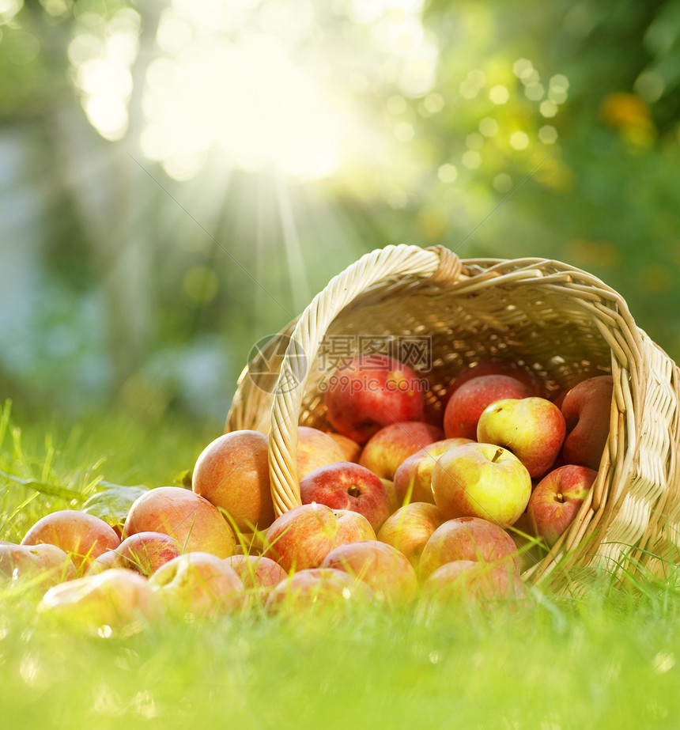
Operator: What is the direct line distance between the red apple located at [105, 599] and the basket handle located at [311, 342]? Answer in a sentence.
Robot: I get 26.4 centimeters.
Operator: If I'm looking through this camera, how far away is the red apple located at [105, 599]? Tell me briefly.
Robot: Looks like 61.7 centimeters.
Operator: From where this photo was taken, how far away is the basket handle located at [311, 342]? Tell me briefly.
Robot: Somewhere near 78.3 centimeters.
Operator: How far into the scene is point [538, 459], counting from the camera? Answer in a sentence.
Robot: I'd say 82.6 centimeters.
Operator: What distance separates point [447, 479] from the camera? Answer in a sentence.
Robot: The camera is 78.6 centimeters from point [447, 479].
